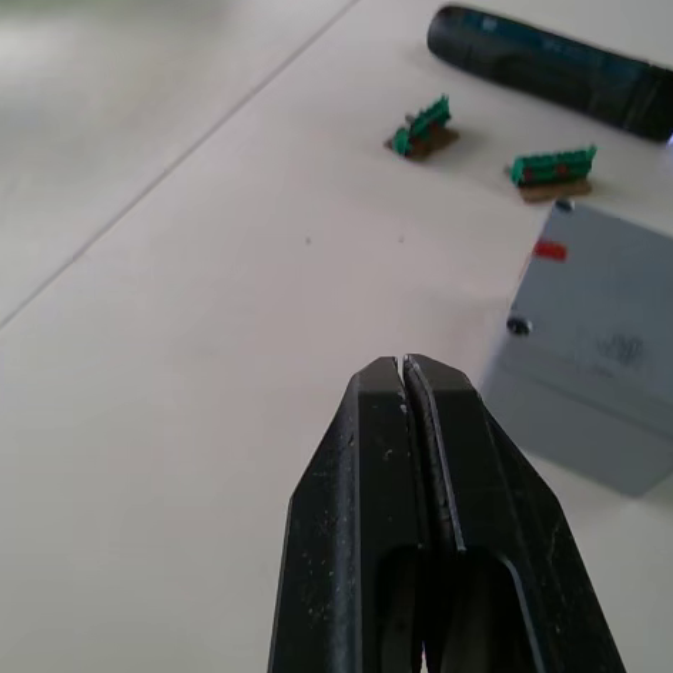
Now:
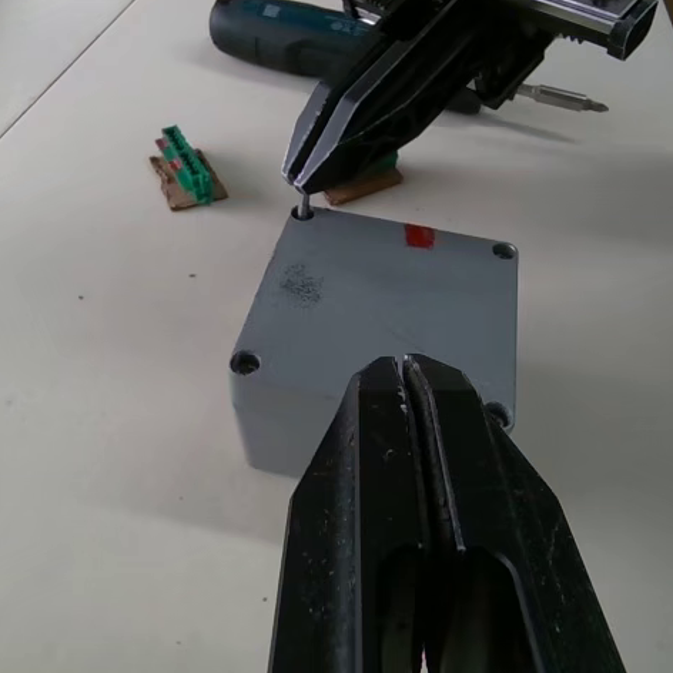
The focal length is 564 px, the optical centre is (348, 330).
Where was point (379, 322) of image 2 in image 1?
[600, 294]
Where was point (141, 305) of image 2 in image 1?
[358, 257]
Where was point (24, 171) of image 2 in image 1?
[264, 133]
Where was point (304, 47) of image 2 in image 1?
[514, 60]
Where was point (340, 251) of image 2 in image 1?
[566, 231]
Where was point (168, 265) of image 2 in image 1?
[381, 228]
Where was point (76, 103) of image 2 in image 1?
[306, 82]
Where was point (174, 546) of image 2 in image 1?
hidden
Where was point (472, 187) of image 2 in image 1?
[657, 207]
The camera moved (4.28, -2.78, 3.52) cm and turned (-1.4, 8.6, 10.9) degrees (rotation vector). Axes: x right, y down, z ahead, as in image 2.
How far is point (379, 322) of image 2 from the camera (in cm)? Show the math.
Match in image 1: (600, 294)
Lens distortion: small
With the camera's turn undone = (600, 294) rotated by (1.4, -8.6, -10.9) degrees = (493, 245)
Parallax in x = 493 - 379 = 114 px
Pixels from centre = 493 - 348 = 145 px
Depth = (focal length · move right - pixels from centre · move ahead) / parallax = (564 · 4.28 - 145 · 3.52) / 114 = (2413.92 - 510.4) / 114 = 1903.52 / 114 = 16.7 cm
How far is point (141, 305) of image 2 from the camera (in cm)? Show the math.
Match in image 1: (358, 257)
Lens distortion: small
With the camera's turn undone = (358, 257) rotated by (1.4, -8.6, -10.9) degrees = (258, 250)
Parallax in x = 258 - 141 = 117 px
Pixels from centre = 258 - 348 = -90 px
Depth = (focal length · move right - pixels from centre · move ahead) / parallax = (564 · 4.28 - (-90) · 3.52) / 117 = (2413.92 - (-316.8)) / 117 = 2730.72 / 117 = 23.3 cm
